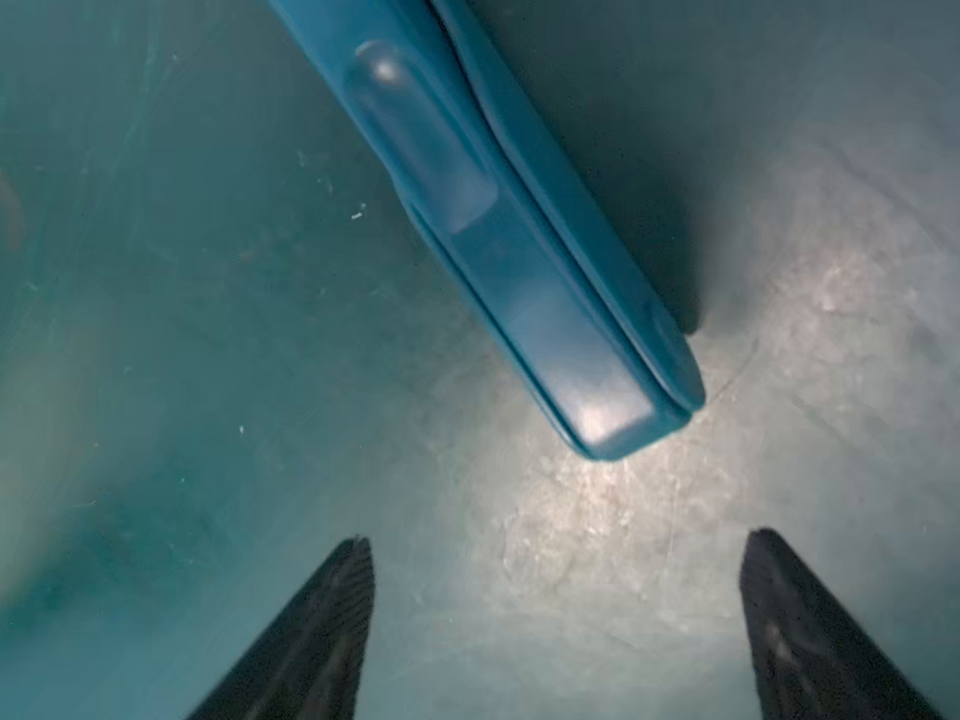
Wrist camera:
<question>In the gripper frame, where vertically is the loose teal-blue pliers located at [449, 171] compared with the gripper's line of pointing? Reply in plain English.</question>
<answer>Looks like 61 mm up.</answer>
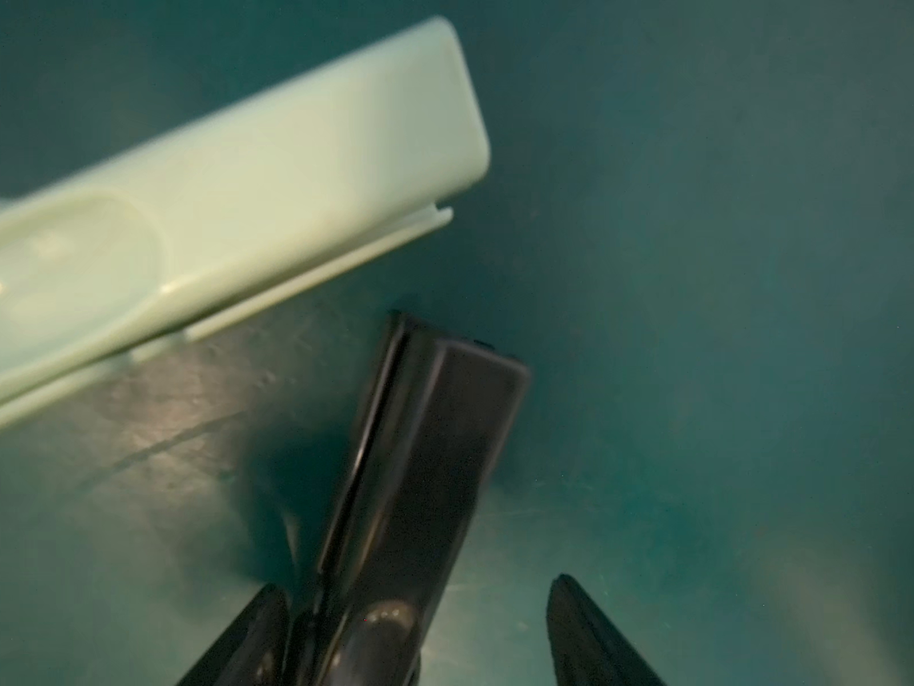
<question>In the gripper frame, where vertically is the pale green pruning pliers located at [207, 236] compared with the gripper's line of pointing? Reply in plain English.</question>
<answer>Looks like 78 mm up.</answer>
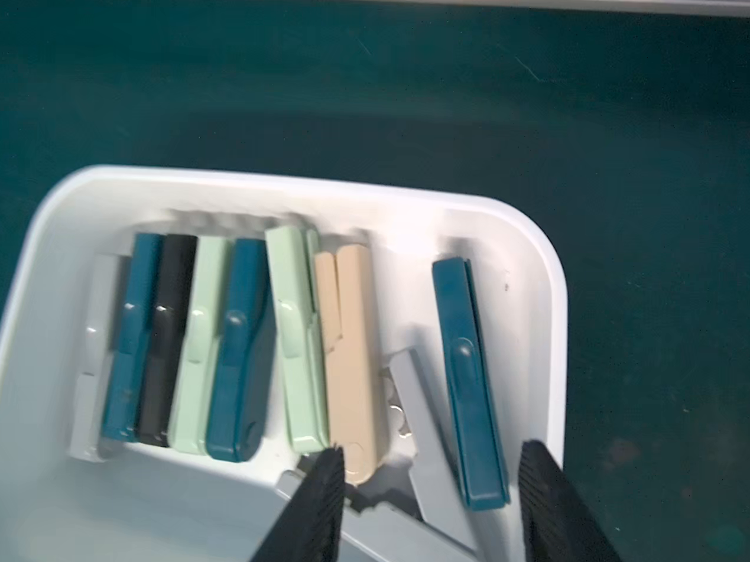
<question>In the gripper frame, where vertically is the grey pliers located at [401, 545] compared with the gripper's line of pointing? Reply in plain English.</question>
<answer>Looks like 168 mm down.</answer>
